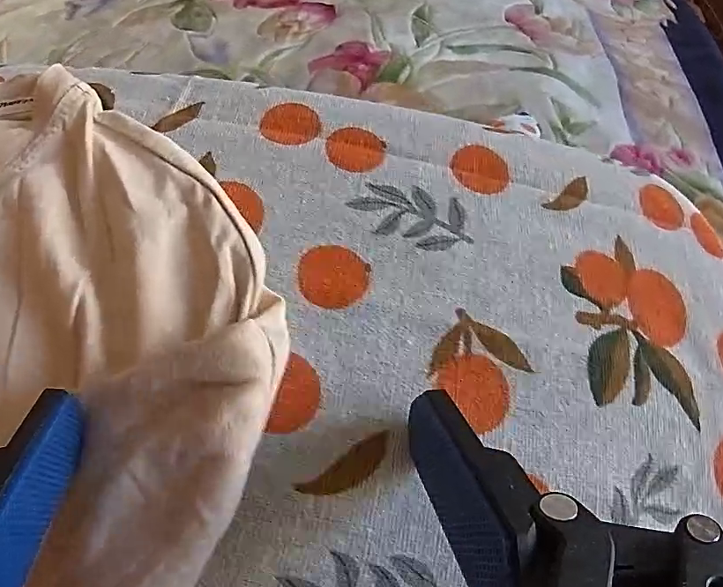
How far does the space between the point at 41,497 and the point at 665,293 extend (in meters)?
0.18

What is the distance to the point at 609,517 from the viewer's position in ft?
0.40

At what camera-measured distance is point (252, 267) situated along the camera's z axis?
139 millimetres

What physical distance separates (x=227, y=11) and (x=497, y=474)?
762 mm

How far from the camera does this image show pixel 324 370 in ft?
0.44

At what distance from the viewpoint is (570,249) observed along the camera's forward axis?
0.535ft

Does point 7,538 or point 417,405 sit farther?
point 417,405

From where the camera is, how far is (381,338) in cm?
14.0

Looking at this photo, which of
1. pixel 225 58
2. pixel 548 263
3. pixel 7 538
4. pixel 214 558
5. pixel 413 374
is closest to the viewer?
pixel 7 538

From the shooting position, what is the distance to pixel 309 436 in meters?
0.12

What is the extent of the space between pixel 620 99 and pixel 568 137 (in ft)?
0.51

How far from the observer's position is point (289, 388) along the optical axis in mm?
129

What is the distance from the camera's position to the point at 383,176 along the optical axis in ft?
0.56

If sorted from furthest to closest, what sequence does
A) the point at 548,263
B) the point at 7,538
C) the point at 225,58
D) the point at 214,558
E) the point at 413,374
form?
1. the point at 225,58
2. the point at 548,263
3. the point at 413,374
4. the point at 214,558
5. the point at 7,538

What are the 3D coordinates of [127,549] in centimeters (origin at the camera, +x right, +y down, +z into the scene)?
(-4.3, 5.2, 9.2)

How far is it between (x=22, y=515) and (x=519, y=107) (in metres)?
0.65

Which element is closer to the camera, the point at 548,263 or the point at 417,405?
the point at 417,405

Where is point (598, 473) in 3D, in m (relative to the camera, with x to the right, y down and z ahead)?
(0.063, 0.046, 0.127)

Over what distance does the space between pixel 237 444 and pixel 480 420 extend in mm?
60

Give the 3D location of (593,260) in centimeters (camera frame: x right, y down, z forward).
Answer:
(7.4, -0.9, 16.2)

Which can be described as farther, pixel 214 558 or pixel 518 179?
pixel 518 179

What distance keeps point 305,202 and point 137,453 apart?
8.8 cm

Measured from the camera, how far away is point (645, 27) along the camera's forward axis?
2.647ft
